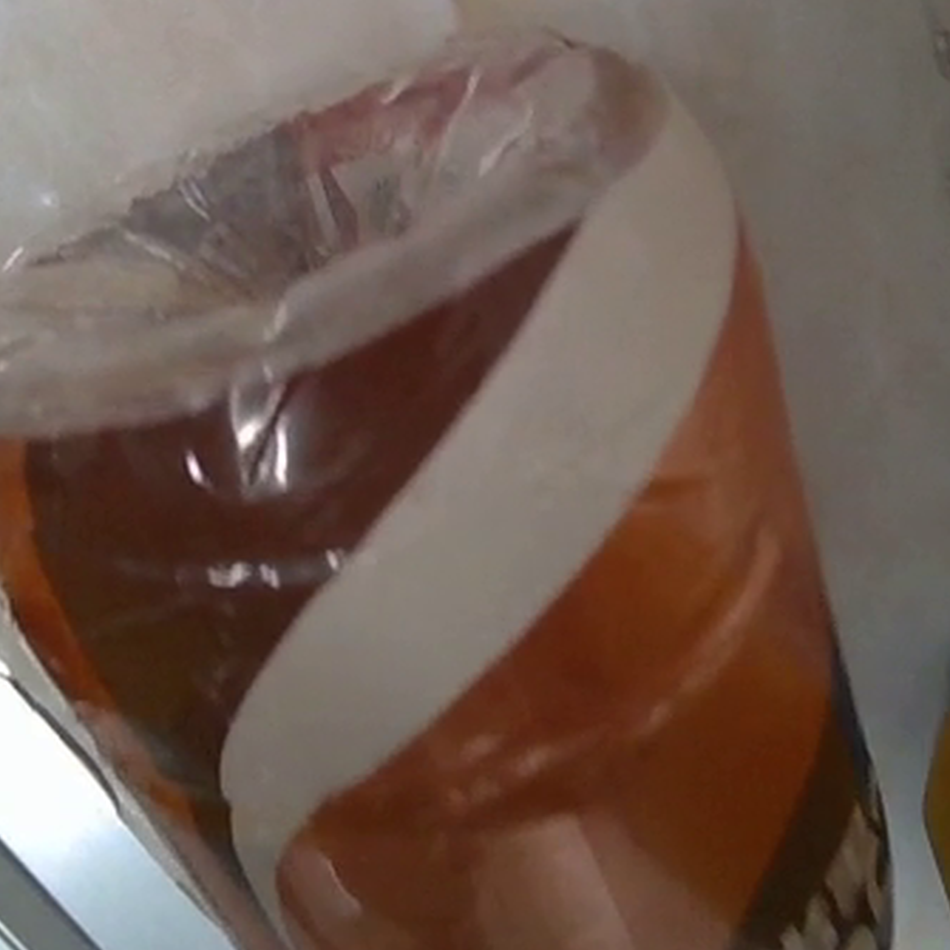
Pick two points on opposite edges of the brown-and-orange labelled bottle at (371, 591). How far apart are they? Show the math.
True size ≈ 4.9 cm
Opposite edges: (48, 666), (800, 493)
Apparent size = sqrt((800 - 48)^2 + (666 - 493)^2) = 772 px
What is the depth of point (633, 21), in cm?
11.4
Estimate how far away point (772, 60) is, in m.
0.116
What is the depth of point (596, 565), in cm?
6.0
